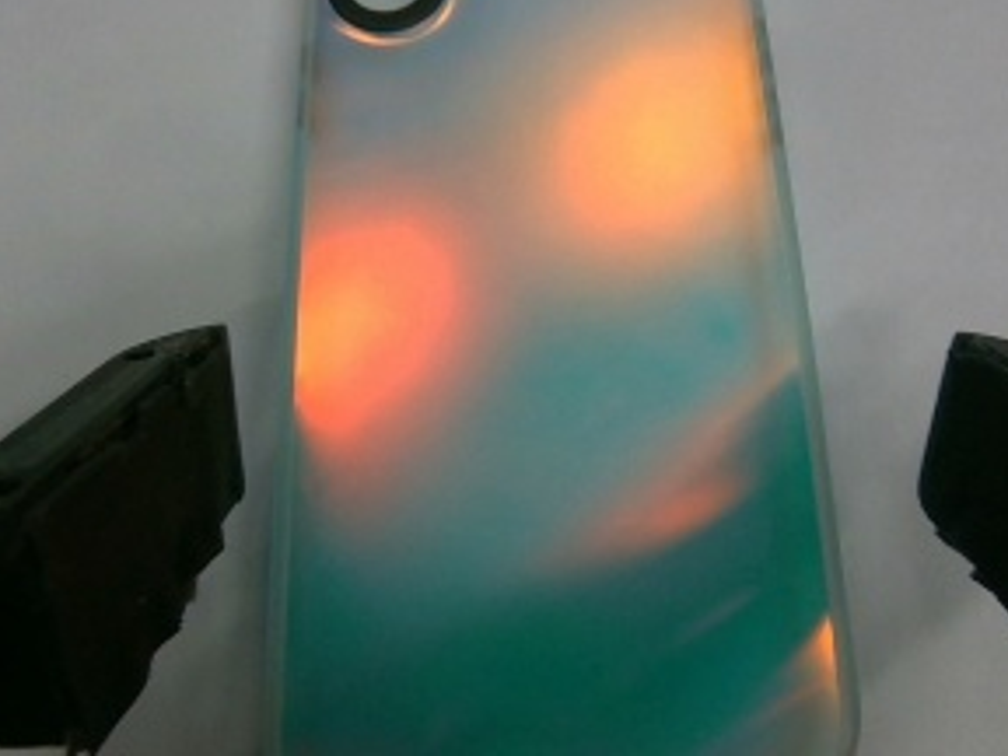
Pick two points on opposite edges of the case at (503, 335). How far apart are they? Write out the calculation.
Real size ≈ 8.0 cm
Edges: (281, 335), (810, 335)
Size in the image = 810 − 281 = 529 px
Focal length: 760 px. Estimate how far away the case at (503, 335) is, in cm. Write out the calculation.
Depth = focal length × real size ÷ size in the image = 760 × 8.0 ÷ 529 = 11.5 cm
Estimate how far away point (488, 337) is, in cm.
11.0
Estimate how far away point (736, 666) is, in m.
0.091
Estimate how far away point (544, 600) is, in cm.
9.2
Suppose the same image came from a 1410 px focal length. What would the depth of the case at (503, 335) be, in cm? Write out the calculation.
Depth = focal length × real size ÷ size in the image = 1410 × 8.0 ÷ 529 = 21.3 cm
